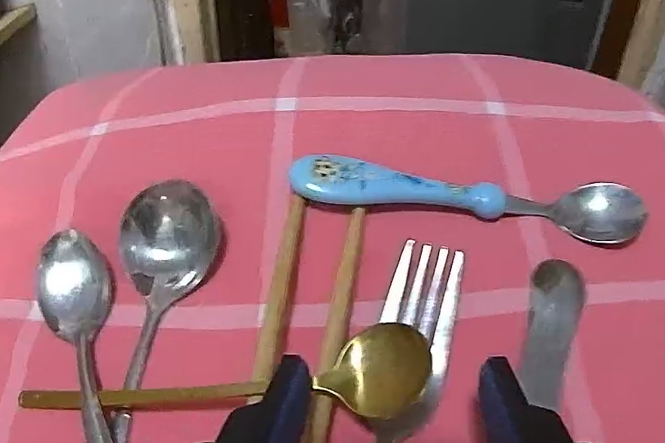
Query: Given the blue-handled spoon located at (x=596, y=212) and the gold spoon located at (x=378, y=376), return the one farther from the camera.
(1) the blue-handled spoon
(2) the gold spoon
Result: 1
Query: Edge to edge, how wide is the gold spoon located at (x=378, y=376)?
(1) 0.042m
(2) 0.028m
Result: 2
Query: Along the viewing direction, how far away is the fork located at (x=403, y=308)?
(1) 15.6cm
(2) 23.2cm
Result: 1
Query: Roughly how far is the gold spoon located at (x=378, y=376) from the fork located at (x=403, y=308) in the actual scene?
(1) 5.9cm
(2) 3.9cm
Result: 2
